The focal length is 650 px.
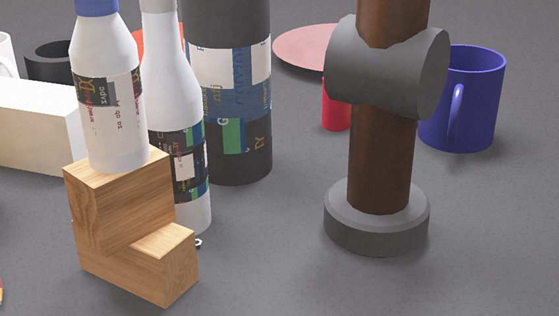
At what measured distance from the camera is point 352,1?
129.5 centimetres

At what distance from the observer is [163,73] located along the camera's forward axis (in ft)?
1.771

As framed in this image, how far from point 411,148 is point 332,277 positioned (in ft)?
0.432

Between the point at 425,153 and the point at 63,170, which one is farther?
the point at 425,153

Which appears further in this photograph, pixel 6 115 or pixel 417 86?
pixel 6 115

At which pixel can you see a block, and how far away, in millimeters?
(148, 264), 514 millimeters

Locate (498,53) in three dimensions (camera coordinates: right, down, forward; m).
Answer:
(0.254, -0.121, 0.750)

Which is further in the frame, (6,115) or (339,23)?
(6,115)

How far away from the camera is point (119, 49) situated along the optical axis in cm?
45.1

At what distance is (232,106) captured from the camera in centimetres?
64.7

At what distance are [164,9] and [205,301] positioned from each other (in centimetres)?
24.2

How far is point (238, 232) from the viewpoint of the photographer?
0.621m

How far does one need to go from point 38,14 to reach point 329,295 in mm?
949

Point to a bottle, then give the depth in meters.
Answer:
(108,88), 0.457 meters

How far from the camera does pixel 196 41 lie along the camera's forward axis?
24.51 inches

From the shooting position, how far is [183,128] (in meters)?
0.560

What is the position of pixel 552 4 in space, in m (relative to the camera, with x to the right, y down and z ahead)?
(0.534, -0.302, 1.266)

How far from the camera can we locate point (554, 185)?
0.688 metres

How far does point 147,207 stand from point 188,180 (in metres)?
0.074
